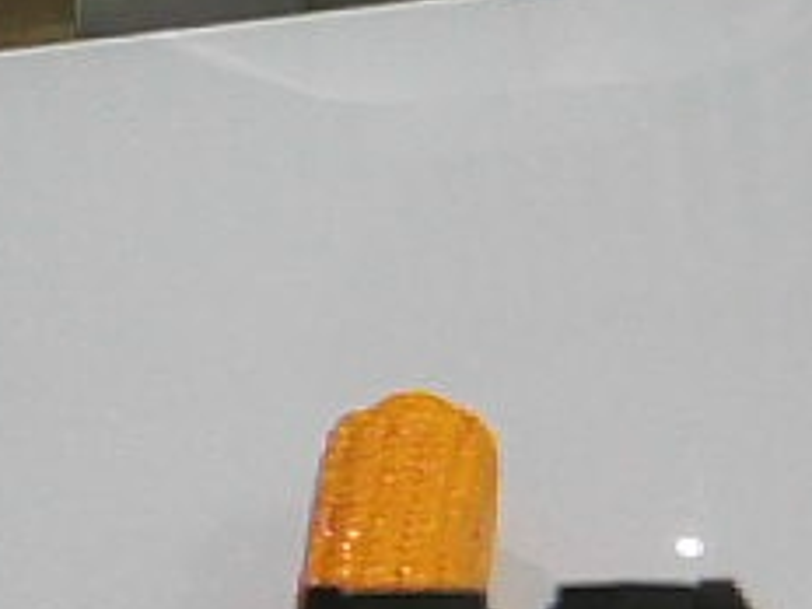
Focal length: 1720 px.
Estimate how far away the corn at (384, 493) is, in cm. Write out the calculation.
Actual span ≈ 4.3 cm
Edges: (316, 493), (495, 493)
Span in pixels = 495 - 316 = 179 px
Depth = focal length × actual span / span in pixels = 1720 × 4.3 / 179 = 41.3 cm
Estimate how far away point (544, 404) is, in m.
0.514
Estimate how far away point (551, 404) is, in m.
0.514
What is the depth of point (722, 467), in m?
0.471
